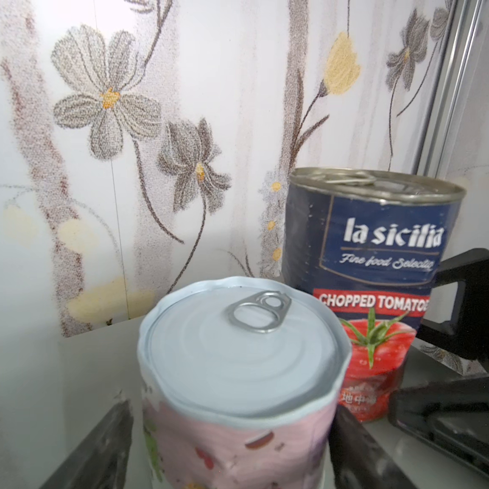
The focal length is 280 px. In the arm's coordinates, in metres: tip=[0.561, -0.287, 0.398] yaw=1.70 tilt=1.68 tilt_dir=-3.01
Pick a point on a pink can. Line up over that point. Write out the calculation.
Pink can: pixel (236, 366)
Going straight down, the gripper lands at: (226, 415)
Error right in the picture ~ 0.002 m
Error up in the picture ~ -0.002 m
Picture right, in the arm's axes = (cos(yaw), sin(yaw)) = (cos(1.70), sin(1.70)) = (-0.129, 0.992)
Picture up, in the arm's axes = (-sin(yaw), cos(yaw)) = (-0.992, -0.129)
Move = error right * picture right + error up * picture up = 0.002 * (-0.129, 0.992) + (-0.002) * (-0.992, -0.129) = (0.002, 0.002) m
Goal = tip + move = (0.561, -0.287) + (0.002, 0.002) = (0.563, -0.285) m
Distance to move = sqrt(0.002**2 + 0.002**2) = 0.003 m
Lined up to begin with (within 0.02 m)? 0.003 < 0.02, so yes
